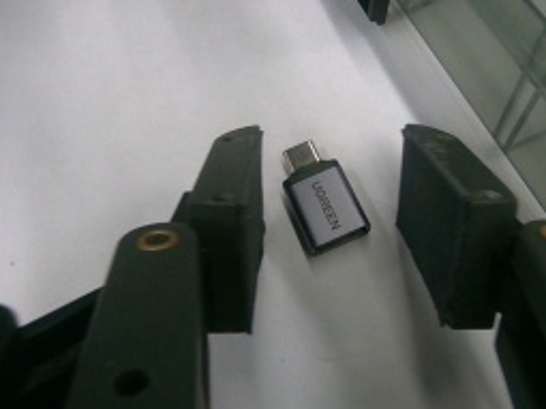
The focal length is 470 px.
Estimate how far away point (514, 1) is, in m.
0.078
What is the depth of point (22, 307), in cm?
11.1
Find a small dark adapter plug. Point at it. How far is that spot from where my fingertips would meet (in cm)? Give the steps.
Where the fingertips would meet: pixel (336, 202), depth ≈ 11.2 cm
Small dark adapter plug: pixel (326, 210), depth ≈ 10.3 cm
Forward = object depth - fingertip depth = 10.3 - 11.2 = -0.9 cm
Right of the fingertips ≈ -0.3 cm
Down from the fingertips ≈ 0.1 cm
Straight-line distance = √(forward² + right² + down²) = √((-0.9)² + (-0.3)² + 0.1²) = 1.0 cm
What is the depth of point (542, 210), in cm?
10.4
